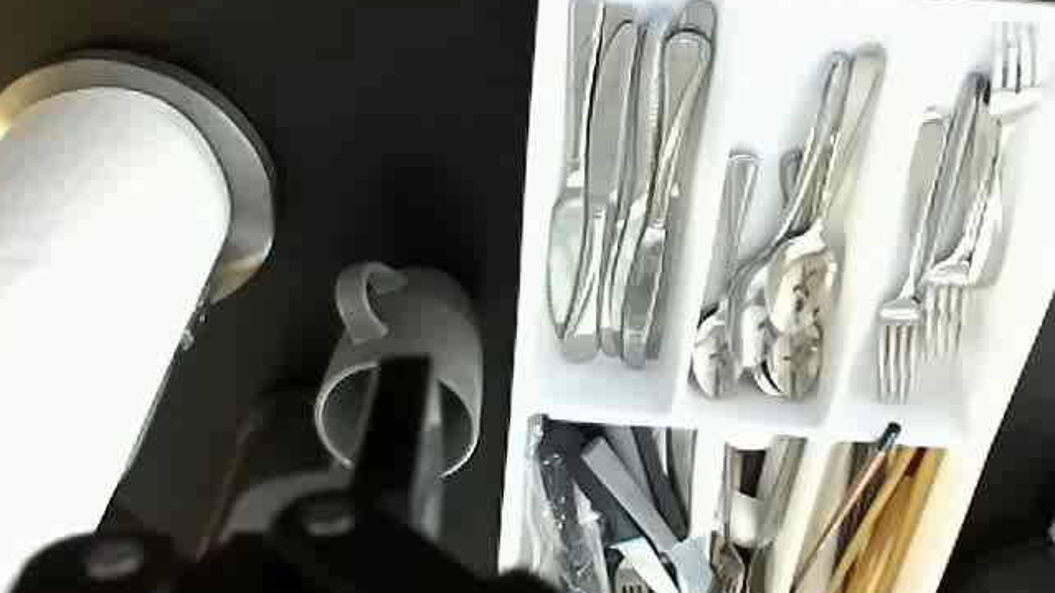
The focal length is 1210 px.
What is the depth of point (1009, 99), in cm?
62.0
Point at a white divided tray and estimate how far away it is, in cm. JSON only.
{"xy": [785, 18], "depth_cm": 61.2}
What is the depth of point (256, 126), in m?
0.673
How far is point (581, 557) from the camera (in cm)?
81.7
